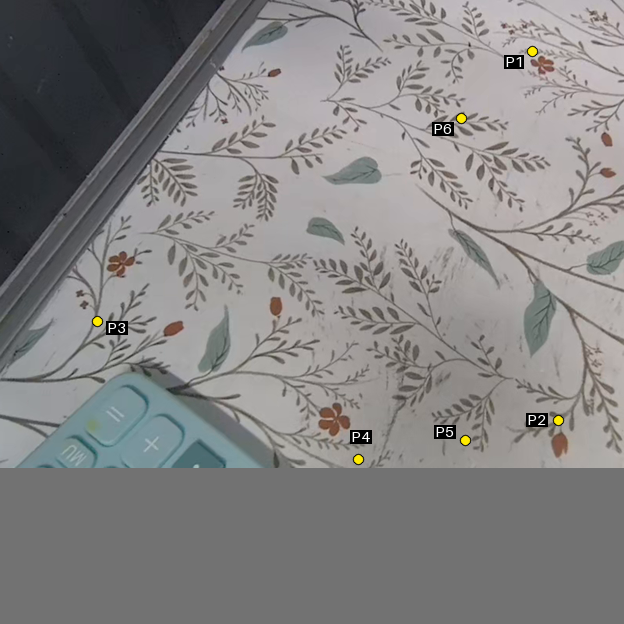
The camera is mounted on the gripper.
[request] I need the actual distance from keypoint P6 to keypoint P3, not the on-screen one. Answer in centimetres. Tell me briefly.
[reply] They're about 22.4 cm apart.
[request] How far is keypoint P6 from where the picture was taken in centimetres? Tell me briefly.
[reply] It's roughly 32.0 cm from the lens.
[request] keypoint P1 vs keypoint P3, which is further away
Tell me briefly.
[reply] Looks like keypoint P1.
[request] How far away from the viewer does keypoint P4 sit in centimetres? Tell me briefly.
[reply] I'd say 23.2 cm.
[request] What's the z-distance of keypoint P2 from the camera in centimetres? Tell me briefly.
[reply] That's 22.2 cm.
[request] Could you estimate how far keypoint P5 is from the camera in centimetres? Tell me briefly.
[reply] Depth: 22.7 cm.
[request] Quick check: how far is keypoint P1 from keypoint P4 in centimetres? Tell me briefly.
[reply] Close to 26.5 cm.
